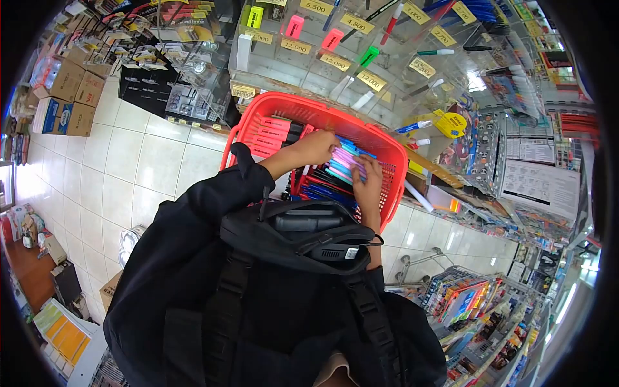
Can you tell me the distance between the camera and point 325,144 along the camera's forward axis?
0.399 m

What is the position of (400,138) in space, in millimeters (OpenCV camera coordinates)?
(239, -135, 434)

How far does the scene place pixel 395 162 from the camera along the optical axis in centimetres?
47.7

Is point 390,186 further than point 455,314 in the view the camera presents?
No

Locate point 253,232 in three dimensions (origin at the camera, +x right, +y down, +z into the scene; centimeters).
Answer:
(-6.6, 5.2, 25.8)

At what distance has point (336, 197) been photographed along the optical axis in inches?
20.79

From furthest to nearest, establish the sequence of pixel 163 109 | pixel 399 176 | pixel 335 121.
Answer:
pixel 163 109
pixel 335 121
pixel 399 176

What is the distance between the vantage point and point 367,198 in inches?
17.68

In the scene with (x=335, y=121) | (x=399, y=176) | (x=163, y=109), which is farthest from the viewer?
(x=163, y=109)

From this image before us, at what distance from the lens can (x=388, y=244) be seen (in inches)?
62.45

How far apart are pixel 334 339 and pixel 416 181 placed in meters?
1.190

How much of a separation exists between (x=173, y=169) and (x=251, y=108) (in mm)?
1125

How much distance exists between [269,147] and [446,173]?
20.84 inches

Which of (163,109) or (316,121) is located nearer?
(316,121)

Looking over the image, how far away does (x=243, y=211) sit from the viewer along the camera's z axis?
275 millimetres

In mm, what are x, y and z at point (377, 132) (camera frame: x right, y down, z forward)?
(167, -138, 409)

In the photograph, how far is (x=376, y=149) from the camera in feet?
1.694

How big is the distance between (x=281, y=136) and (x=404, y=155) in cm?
30.5

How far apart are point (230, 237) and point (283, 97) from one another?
10.70 inches

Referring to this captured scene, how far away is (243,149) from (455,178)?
0.629 metres

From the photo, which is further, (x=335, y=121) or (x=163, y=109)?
(x=163, y=109)

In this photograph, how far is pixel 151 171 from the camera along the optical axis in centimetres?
107.7

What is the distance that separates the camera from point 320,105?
0.374 metres
